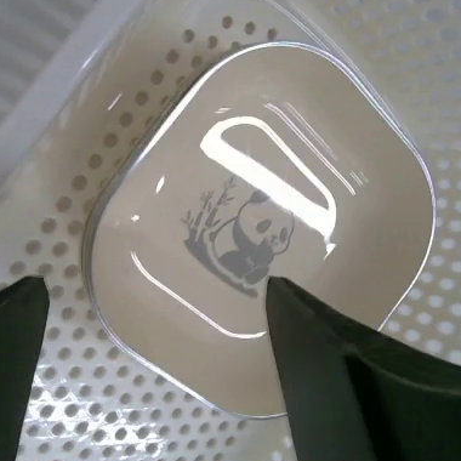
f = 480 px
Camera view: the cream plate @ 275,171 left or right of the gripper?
Right.

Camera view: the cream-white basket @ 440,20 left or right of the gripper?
Right.

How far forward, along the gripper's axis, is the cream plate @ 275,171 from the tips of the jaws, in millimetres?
Approx. 94 mm.

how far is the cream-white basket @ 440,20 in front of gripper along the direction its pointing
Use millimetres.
Approx. 108 mm.

